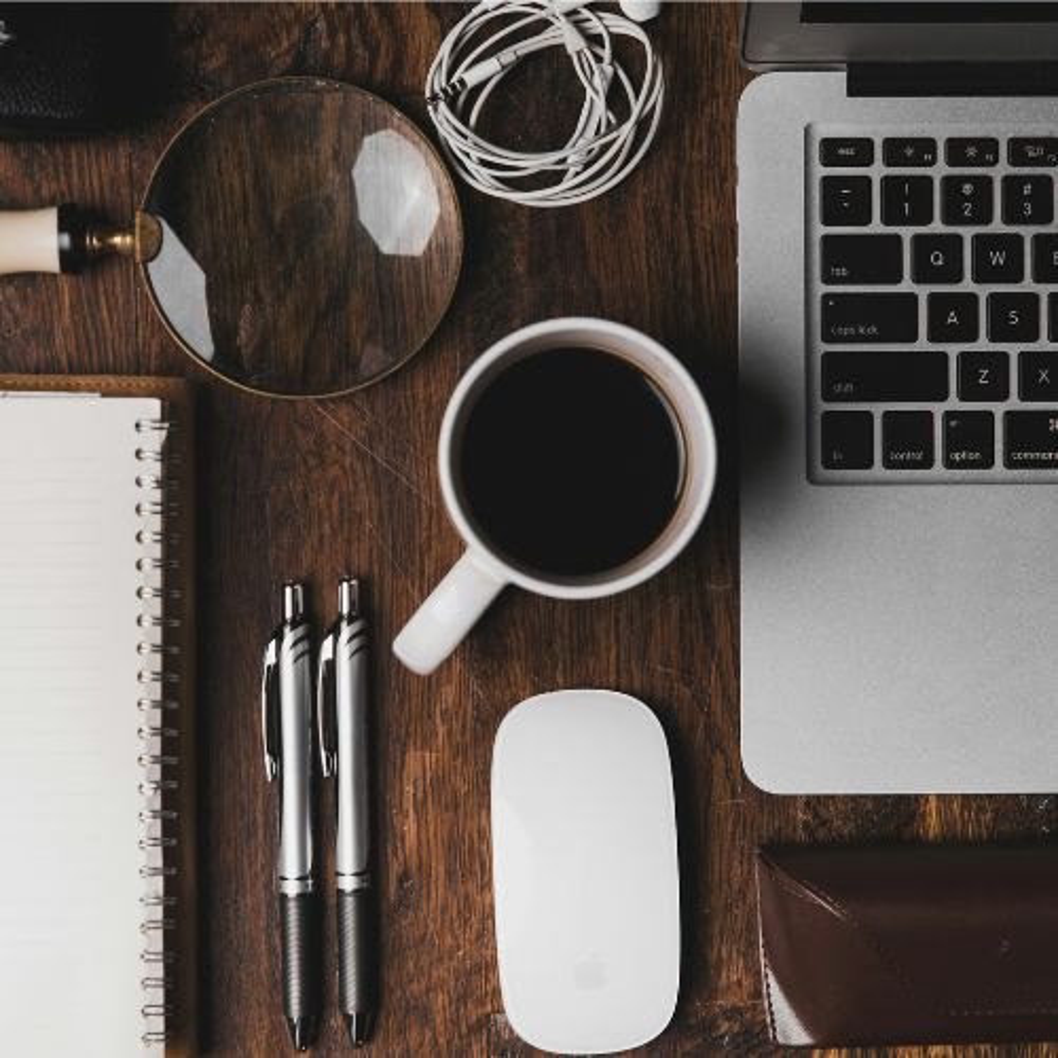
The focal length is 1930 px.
measured depth of the magnifying glass lens (mm): 607
pixel (x=47, y=739) depth from viewpoint (mm): 598
lens-to-keyboard key @ (x=885, y=377) distance (mm): 595
the pen @ (x=348, y=807) z-depth (mm): 605
the magnifying glass lens @ (x=301, y=240) ↔ the white coffee mug @ (x=496, y=568) distance (mm): 132
pixel (x=646, y=625) depth (from camera) (mm): 617
the white coffee mug depth (from camera) (mm): 552
